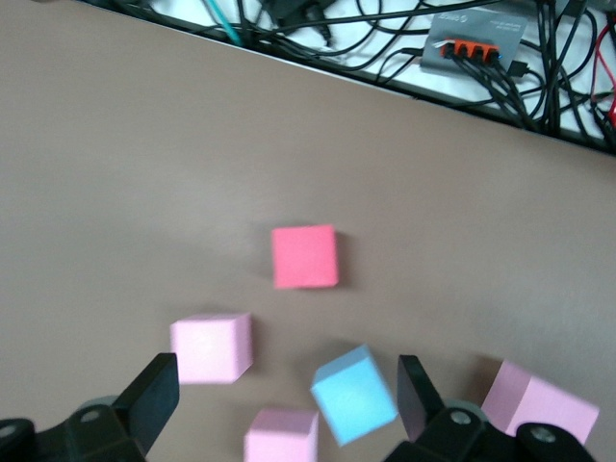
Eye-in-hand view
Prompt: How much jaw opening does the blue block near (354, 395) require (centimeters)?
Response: 6.6 centimeters.

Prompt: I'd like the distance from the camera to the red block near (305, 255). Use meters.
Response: 0.367 meters.

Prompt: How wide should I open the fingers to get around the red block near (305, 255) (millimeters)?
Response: 64 millimeters.

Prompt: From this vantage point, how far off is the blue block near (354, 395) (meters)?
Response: 0.353 meters.

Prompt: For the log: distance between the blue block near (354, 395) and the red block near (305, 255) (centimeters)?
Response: 14.1 centimeters.

